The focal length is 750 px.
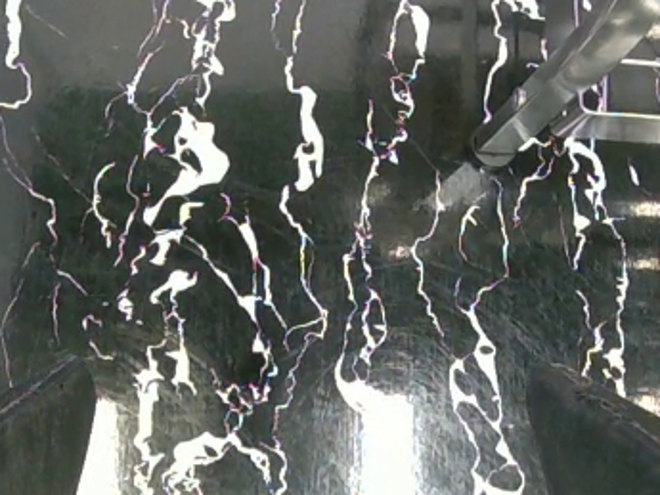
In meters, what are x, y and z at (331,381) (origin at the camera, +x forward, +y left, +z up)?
(0.347, -0.001, -0.063)

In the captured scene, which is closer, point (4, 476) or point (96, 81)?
point (4, 476)

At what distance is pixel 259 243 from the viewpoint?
1.165 feet

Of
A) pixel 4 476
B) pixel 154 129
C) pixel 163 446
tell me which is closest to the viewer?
pixel 4 476

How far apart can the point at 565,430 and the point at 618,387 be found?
25.8 centimetres

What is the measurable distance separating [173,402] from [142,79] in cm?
15.5

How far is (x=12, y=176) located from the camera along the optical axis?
13.66 inches

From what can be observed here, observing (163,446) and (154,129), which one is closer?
(163,446)

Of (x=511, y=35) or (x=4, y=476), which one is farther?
(x=511, y=35)

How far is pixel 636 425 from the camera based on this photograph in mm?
106

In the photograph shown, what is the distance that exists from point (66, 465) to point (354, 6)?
30.6cm

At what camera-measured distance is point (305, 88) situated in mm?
372

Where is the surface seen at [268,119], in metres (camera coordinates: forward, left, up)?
(0.367, 0.030, 0.062)

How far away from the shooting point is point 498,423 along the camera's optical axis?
13.90 inches

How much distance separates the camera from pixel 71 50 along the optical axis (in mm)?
362

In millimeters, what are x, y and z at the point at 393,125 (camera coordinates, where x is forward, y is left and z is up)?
(375, -31, 60)

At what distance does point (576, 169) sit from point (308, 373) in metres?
0.171

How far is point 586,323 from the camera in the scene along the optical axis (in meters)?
0.368

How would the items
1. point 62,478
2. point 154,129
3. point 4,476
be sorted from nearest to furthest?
point 4,476, point 62,478, point 154,129

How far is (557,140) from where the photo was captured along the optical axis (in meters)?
0.384

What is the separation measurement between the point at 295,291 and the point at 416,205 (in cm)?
7.3

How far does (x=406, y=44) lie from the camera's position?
38.3 centimetres

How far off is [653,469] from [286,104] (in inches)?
11.75
